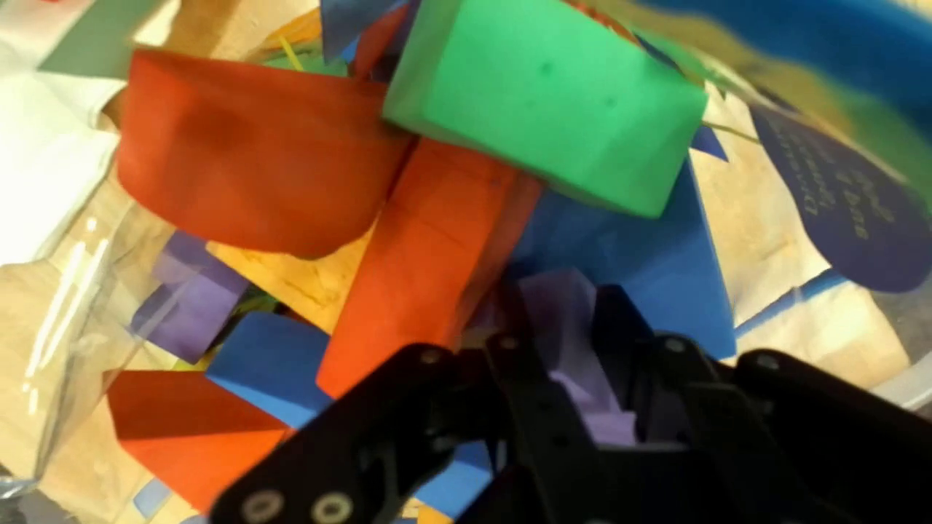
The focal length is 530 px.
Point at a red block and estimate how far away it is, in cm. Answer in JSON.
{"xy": [457, 209], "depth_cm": 15.3}
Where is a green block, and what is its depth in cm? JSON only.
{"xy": [526, 86], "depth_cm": 12.4}
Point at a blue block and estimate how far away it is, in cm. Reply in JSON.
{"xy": [270, 355], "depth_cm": 20.3}
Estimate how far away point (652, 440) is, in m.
0.123
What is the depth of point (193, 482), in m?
0.236
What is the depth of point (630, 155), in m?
0.136
